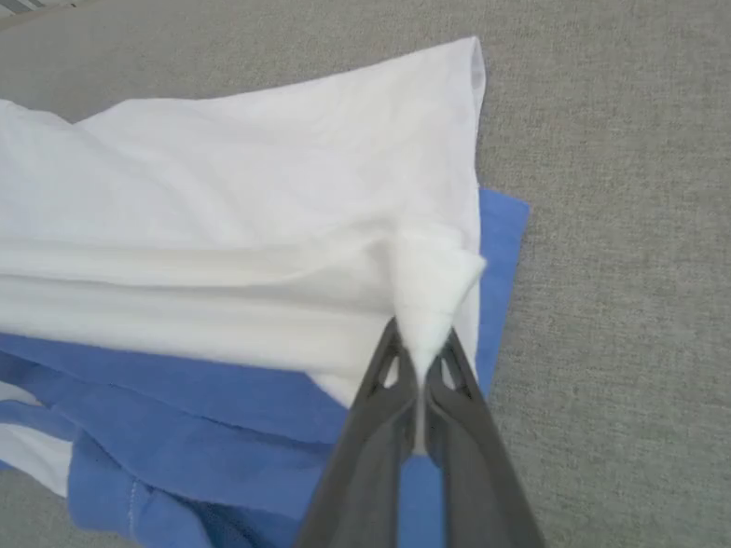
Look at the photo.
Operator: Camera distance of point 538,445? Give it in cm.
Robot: Somewhere near 13.1 cm.
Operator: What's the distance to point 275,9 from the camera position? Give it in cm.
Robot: Somewhere near 28.0 cm.
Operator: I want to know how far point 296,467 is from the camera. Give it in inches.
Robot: Roughly 5.5 in.
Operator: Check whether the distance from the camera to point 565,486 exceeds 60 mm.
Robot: yes
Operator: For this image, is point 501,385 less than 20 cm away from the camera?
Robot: yes
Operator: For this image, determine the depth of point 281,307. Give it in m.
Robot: Depth: 0.152 m.
